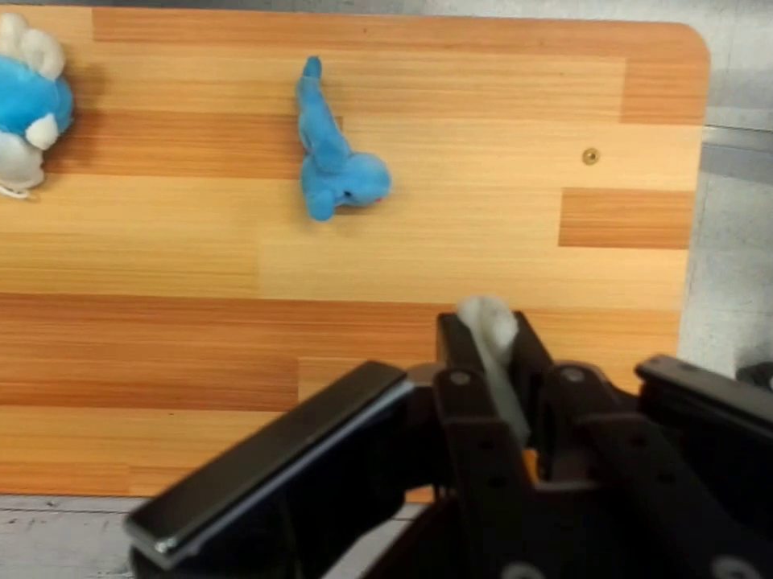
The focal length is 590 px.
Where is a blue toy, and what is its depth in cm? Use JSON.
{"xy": [328, 153], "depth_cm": 25.4}
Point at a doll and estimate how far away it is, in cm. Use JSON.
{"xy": [486, 313], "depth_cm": 16.2}
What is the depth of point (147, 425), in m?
0.33
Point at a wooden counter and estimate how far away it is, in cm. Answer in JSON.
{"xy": [120, 346], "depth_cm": 32.0}
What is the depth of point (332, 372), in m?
0.32
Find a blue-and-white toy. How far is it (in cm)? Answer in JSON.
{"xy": [16, 96], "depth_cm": 26.1}
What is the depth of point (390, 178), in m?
0.27
